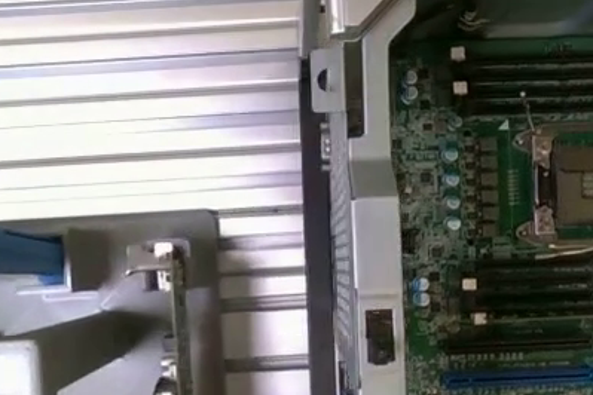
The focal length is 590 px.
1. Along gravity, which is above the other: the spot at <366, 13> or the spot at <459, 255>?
The spot at <366, 13>
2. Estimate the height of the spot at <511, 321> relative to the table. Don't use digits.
Two centimetres
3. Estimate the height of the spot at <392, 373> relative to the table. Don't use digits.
Seventeen centimetres
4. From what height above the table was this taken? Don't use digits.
Thirty-eight centimetres
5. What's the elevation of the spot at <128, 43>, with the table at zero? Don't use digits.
Zero centimetres
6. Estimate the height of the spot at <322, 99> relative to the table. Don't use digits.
Fifteen centimetres
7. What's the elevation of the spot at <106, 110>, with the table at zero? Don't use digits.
Zero centimetres
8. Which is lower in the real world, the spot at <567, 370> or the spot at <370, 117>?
The spot at <567, 370>
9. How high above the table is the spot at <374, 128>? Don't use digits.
Fifteen centimetres
